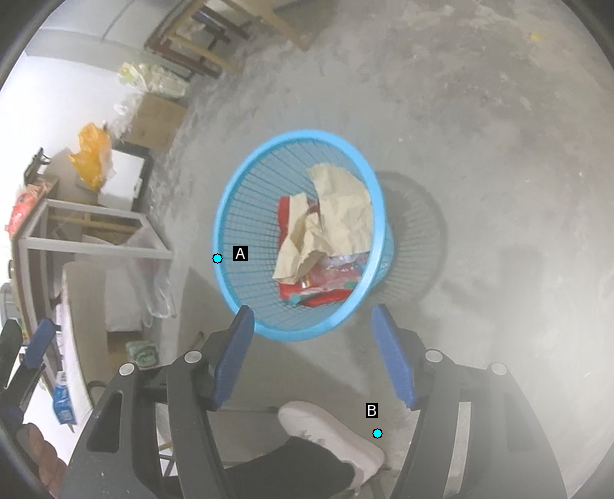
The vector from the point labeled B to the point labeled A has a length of 47.9 cm.
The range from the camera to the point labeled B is 38.9 cm.
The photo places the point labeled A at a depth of 34.1 cm.
